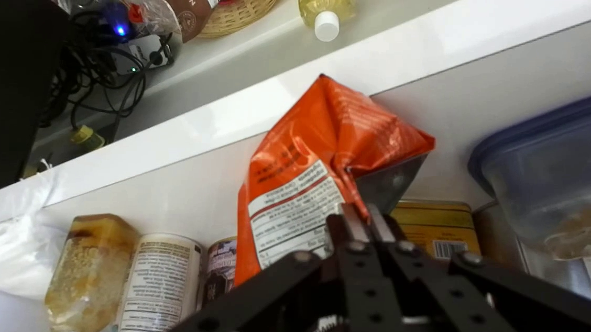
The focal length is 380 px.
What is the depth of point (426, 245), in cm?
24.7
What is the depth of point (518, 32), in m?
0.15
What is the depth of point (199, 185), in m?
0.25
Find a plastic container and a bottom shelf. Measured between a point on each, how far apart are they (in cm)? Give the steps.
Plastic container: at (553, 184), depth ≈ 17.6 cm
Bottom shelf: at (212, 121), depth ≈ 23.0 cm
Difference in the image plane ≈ 17.1 cm
Depth difference = 23.0 - 17.6 = 5.4 cm
Straight-line distance = √(difference in the image plane² + depth difference²) = √(17.1² + 5.4²) = 17.9 cm
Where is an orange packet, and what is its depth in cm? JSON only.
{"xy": [277, 156], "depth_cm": 18.2}
